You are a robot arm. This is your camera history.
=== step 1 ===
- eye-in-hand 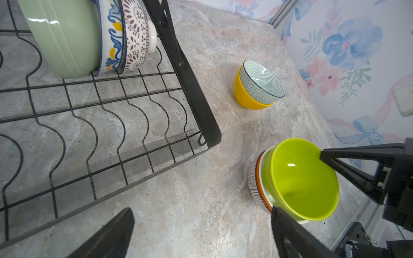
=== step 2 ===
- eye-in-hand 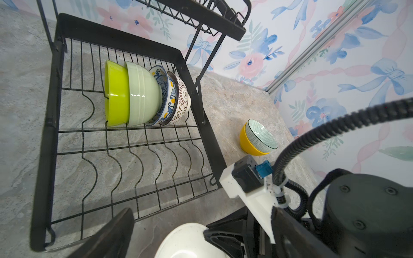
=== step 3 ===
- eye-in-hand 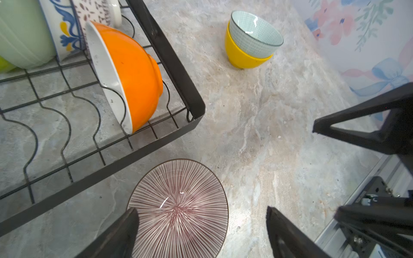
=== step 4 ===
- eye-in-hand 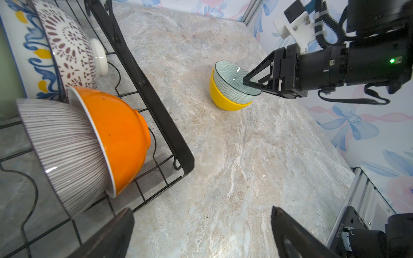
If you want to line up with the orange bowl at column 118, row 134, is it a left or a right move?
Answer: left
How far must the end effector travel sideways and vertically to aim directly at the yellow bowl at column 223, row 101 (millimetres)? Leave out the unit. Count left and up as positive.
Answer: (-41, 4)
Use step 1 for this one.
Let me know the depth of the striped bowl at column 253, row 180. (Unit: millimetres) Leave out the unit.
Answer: 235
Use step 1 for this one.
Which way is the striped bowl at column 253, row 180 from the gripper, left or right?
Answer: right
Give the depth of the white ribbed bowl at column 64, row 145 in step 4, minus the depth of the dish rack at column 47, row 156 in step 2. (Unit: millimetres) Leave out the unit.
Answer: -80
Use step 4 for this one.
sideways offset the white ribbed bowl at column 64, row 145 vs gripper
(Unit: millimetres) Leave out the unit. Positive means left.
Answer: 103
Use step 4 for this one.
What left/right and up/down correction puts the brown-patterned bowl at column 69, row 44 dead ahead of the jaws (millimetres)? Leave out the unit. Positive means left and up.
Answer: (141, 96)
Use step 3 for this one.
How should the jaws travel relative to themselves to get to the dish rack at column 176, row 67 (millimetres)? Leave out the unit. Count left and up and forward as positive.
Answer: (42, 70, 174)
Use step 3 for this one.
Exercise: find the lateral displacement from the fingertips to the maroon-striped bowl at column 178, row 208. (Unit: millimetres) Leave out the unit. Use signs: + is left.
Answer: 33
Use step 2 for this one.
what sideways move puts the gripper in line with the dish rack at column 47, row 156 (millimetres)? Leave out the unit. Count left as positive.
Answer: 202
